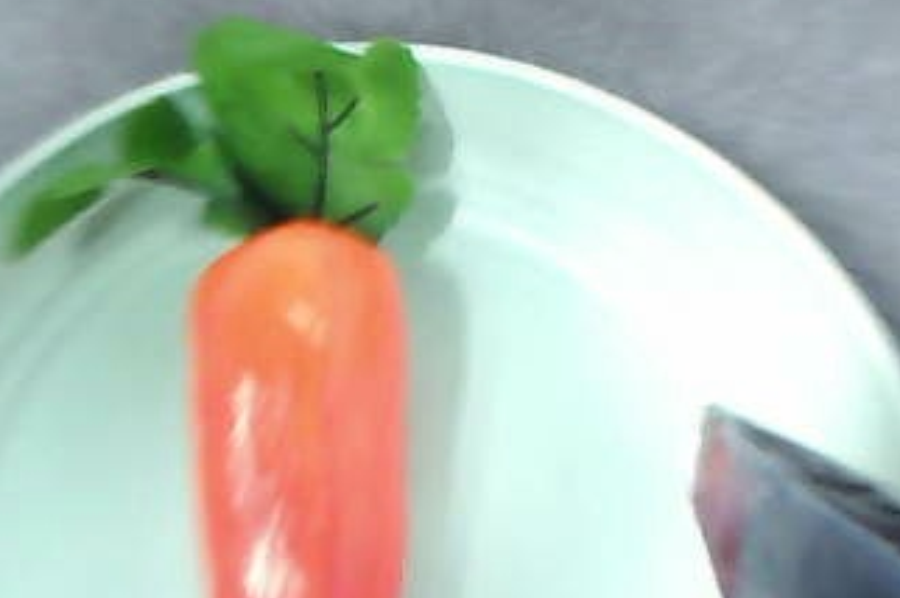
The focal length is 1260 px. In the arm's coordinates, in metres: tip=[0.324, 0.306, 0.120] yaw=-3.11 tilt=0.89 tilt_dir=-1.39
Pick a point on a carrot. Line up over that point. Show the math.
Carrot: at (300, 509)
Spot straight below the gripper: (346, 590)
Gap right in the image ~ -0.007 m
Gap up in the image ~ 0.012 m
Image right, in the arm's axes = (cos(yaw), sin(yaw)) = (cos(-3.11), sin(-3.11)) = (-1.000, -0.032)
Image up, in the arm's axes = (-sin(yaw), cos(yaw)) = (0.032, -1.000)
Move = gap right * image right + gap up * image up = -0.007 * (-1.000, -0.032) + 0.012 * (0.032, -1.000) = (0.007, -0.012) m
Target = tip + move = (0.324, 0.306) + (0.007, -0.012) = (0.331, 0.294) m
Length of the move = sqrt(0.007**2 + (-0.012)**2) = 0.014 m
Lined up already (within 0.02 m)? 0.014 < 0.02, so yes
